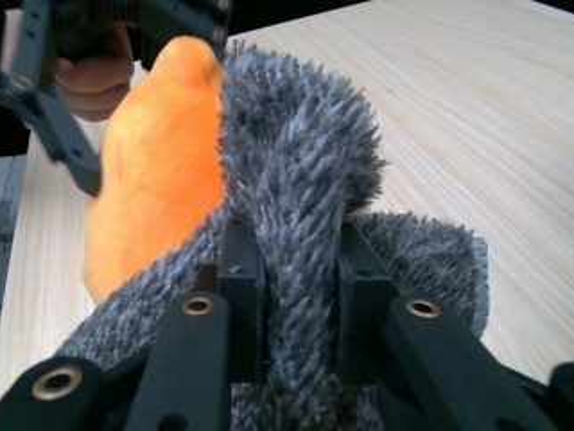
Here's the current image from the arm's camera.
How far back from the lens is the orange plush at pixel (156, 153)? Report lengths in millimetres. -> I'd estimate 121 millimetres.
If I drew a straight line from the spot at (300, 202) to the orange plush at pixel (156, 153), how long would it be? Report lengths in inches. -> ~2.4 inches
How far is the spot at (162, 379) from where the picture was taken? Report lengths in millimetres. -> Close to 50 millimetres.
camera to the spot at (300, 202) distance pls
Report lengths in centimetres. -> Depth: 8.4 centimetres.
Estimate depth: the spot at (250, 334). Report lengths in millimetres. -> Maybe 74 millimetres.
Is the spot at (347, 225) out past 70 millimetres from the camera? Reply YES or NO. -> YES
